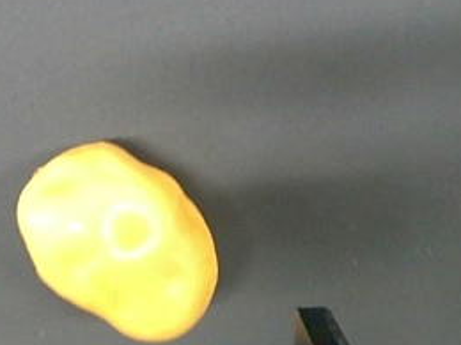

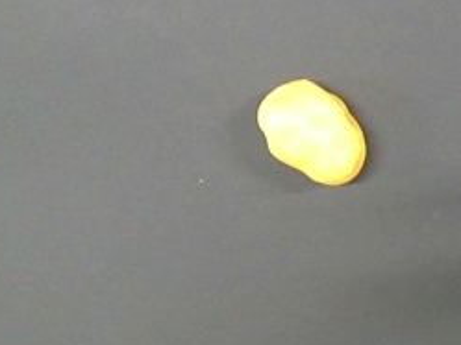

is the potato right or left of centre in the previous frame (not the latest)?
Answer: left
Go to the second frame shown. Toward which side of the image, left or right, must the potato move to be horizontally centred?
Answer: left
